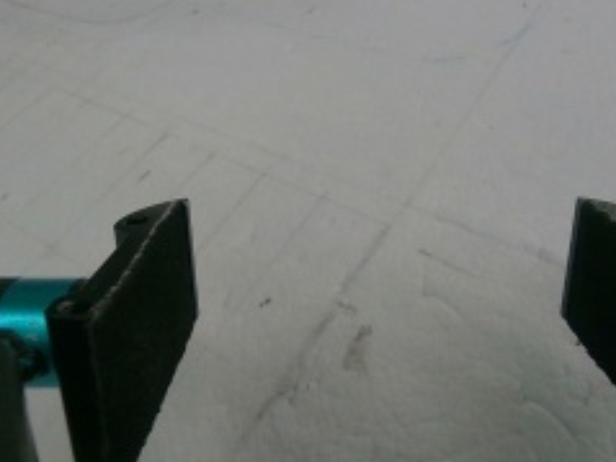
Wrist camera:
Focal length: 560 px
Query: Guess how far the surface at (454, 94) is from the lens. [cm] Roughly is fine.
Result: 16 cm
Query: Which is further off, the surface at (326, 349) or the surface at (189, 27)?
Result: the surface at (189, 27)
Query: how much further is the surface at (238, 42) than the surface at (271, 179) from the cam
[cm] Roughly is fine.
Result: 4 cm
Query: Depth to the surface at (326, 63), please. [cm] Roughly is fine.
Result: 18 cm
